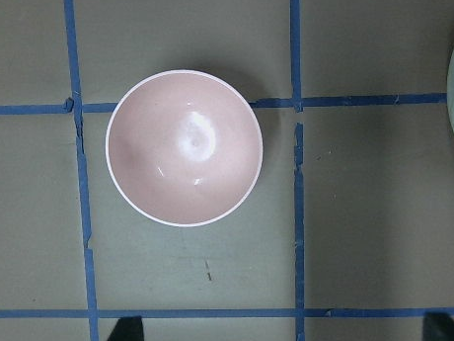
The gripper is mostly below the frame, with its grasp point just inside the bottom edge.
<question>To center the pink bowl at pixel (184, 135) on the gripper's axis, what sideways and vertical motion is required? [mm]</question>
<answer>77 left and 51 up</answer>
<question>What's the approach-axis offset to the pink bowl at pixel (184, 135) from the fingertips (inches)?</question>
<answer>13.1</answer>
